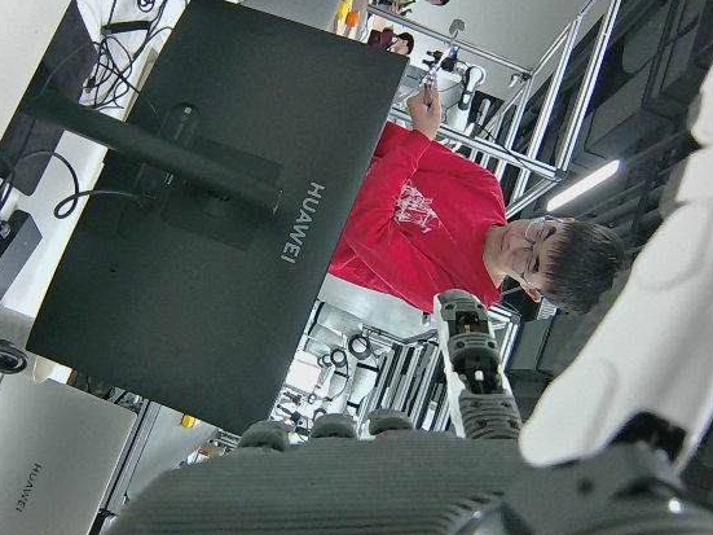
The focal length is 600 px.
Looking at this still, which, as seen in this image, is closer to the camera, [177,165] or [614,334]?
[614,334]

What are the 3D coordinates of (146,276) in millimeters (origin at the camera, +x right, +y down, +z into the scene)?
(-260, 11, 741)

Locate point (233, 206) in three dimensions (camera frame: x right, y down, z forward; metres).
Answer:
(-0.155, -0.076, 0.757)

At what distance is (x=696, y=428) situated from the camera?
0.273ft

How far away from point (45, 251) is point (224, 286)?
14.49 inches

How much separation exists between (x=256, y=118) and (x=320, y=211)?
0.153m

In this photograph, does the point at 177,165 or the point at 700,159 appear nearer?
the point at 700,159

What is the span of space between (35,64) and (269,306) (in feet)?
1.157

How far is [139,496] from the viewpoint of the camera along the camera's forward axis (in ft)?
0.307

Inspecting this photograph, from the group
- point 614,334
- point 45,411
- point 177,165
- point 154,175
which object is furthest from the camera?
point 45,411

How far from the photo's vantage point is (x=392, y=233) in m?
1.528

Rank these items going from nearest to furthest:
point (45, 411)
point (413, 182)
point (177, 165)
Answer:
point (177, 165), point (45, 411), point (413, 182)

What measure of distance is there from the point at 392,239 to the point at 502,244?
278 mm

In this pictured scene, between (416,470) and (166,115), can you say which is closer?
(416,470)

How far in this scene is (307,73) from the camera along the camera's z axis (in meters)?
0.808

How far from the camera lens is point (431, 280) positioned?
1566mm

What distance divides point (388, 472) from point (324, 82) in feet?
2.490

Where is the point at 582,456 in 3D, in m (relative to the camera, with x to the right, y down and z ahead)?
(0.032, 0.027, 0.084)

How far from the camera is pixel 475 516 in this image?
0.292ft

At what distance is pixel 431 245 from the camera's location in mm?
1569

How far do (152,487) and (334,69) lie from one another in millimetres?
775

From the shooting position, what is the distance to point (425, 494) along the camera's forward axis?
9.5 cm

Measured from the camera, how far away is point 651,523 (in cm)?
7.2
